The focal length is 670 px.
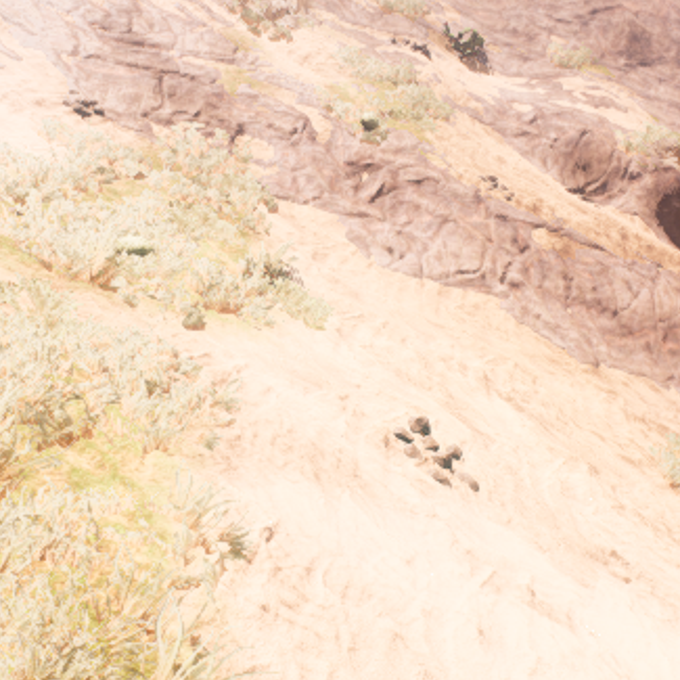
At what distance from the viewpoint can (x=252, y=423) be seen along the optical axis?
354 centimetres

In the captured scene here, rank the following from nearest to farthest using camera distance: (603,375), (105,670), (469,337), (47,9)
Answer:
(105,670) → (469,337) → (603,375) → (47,9)

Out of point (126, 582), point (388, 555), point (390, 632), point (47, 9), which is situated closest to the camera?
point (126, 582)

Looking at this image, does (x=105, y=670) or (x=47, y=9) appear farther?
(x=47, y=9)

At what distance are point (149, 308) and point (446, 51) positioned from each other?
9.92 m

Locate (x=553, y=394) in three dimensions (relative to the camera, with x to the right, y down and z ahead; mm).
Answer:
(1954, 487, 6141)

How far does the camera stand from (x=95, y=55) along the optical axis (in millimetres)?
7495

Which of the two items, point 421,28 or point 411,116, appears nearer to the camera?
point 411,116

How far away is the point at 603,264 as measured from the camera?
26.5 ft

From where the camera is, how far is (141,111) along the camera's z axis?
724cm

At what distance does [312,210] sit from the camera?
7.22 meters

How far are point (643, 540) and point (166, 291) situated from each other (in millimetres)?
3542

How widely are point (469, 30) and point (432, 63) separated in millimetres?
2207

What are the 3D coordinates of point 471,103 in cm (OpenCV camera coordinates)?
(210, -379, 1054)

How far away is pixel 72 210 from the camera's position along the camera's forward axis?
4.93 metres

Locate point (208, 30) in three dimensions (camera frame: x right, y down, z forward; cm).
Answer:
(-175, -413, 877)

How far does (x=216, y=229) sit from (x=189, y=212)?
33cm

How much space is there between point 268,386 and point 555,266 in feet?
16.0

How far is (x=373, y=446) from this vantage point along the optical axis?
154 inches

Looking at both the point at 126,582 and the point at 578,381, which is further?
the point at 578,381

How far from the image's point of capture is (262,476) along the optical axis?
3.17 meters

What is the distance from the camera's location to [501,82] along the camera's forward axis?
11697mm

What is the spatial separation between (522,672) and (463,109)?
9133 mm
